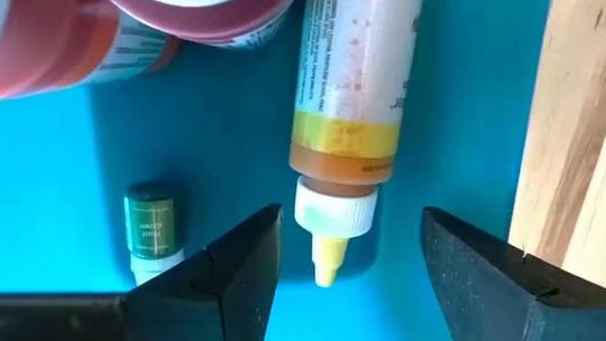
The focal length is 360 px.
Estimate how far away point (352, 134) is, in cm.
10.0
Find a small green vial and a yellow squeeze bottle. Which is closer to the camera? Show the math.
Small green vial: at (152, 224), depth ≈ 11.6 cm
Yellow squeeze bottle: at (358, 68), depth ≈ 9.5 cm
Depths: 9.5 < 11.6
Closer to the camera: yellow squeeze bottle
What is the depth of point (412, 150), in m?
0.133
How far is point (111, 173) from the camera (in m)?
0.120
